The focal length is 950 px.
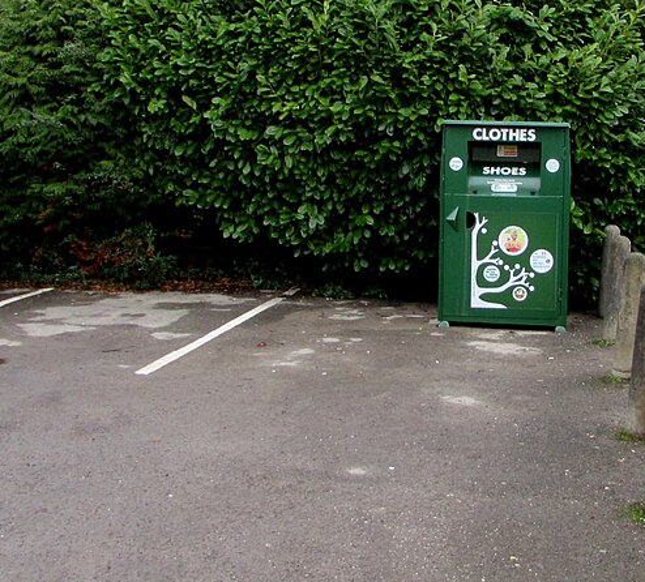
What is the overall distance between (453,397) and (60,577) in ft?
10.7

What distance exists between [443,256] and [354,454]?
11.8 ft

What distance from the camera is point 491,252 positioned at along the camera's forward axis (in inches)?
333

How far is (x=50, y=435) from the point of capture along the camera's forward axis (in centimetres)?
556

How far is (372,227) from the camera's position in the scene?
9617 mm

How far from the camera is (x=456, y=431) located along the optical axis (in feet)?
18.7

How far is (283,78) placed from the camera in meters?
9.15

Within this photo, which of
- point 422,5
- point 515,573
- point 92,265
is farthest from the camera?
point 92,265

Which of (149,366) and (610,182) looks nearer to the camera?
(149,366)

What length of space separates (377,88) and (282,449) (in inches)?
175

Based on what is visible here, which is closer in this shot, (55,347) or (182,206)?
(55,347)

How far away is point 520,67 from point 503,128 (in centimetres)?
90

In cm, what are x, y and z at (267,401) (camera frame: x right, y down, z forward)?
(-37, 73, 632)

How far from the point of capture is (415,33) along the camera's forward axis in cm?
874

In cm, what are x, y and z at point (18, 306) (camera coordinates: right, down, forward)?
(-312, 16, 970)

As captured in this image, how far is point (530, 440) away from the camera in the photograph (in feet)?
18.3

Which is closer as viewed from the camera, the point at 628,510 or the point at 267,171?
the point at 628,510

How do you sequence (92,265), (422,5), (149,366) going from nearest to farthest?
(149,366) < (422,5) < (92,265)

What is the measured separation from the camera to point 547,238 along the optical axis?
8363 millimetres

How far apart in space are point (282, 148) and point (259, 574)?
597 cm

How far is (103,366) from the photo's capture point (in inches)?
285

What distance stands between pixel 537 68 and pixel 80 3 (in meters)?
5.04

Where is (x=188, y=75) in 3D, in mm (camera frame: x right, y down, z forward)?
(-1325, -2140, 9322)
